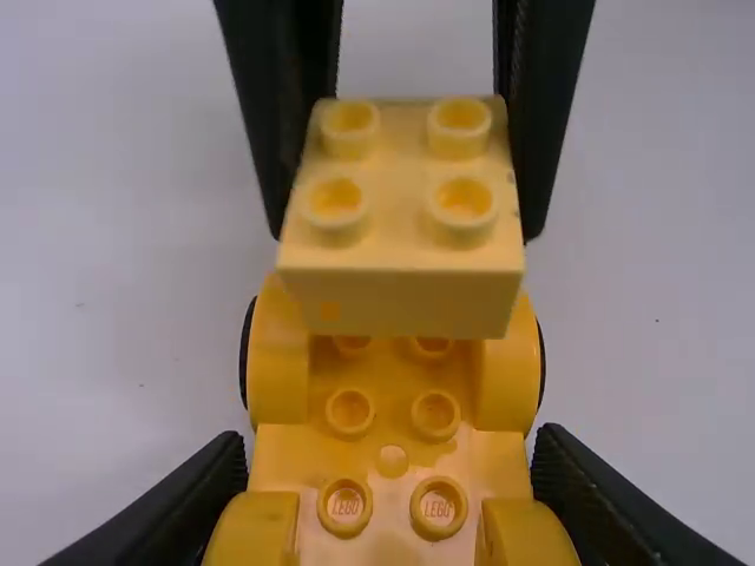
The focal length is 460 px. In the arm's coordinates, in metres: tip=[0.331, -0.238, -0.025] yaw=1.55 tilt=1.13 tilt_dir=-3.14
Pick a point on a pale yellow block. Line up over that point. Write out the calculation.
Pale yellow block: at (401, 225)
Spot straight below the gripper: (389, 454)
Offset right in the picture ≈ 0.005 m
Offset up in the picture ≈ 0.013 m
Picture right, in the arm's axes = (cos(yaw), sin(yaw)) = (cos(1.55), sin(1.55)) = (0.021, 1.000)
Picture up, in the arm's axes = (-sin(yaw), cos(yaw)) = (-1.000, 0.021)
Move = offset right · picture right + offset up · picture up = 0.005 · (0.021, 1.000) + 0.013 · (-1.000, 0.021) = (-0.013, 0.005) m
Goal = tip + move = (0.331, -0.238) + (-0.013, 0.005) = (0.318, -0.233) m
Length of the move = √((-0.013)² + 0.005²) = 0.014 m
Lined up before the move (within 0.02 m)? 0.014 < 0.02, so yes
